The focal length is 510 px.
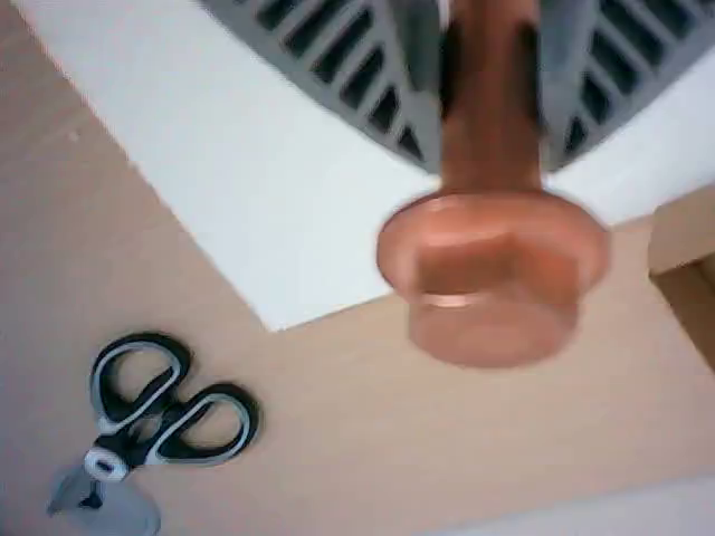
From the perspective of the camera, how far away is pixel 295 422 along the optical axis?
352 millimetres

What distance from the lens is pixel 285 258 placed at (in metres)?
0.327

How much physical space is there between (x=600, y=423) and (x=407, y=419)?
0.139m

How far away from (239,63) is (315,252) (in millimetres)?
120

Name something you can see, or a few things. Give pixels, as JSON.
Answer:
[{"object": "tan table", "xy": [336, 448]}]

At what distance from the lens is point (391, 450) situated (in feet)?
1.178

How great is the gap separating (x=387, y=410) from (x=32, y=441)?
248 millimetres

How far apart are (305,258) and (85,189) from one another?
0.143 m

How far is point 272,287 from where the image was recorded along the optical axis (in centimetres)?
33.2

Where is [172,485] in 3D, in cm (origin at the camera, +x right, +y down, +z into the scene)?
(-12.4, 16.1, 36.7)

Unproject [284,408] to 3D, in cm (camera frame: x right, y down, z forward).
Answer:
(-4.2, 10.1, 35.0)

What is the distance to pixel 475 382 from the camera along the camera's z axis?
0.354 metres

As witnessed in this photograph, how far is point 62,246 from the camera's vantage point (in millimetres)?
328

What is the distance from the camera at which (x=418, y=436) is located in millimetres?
356

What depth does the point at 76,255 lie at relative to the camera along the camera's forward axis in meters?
0.329
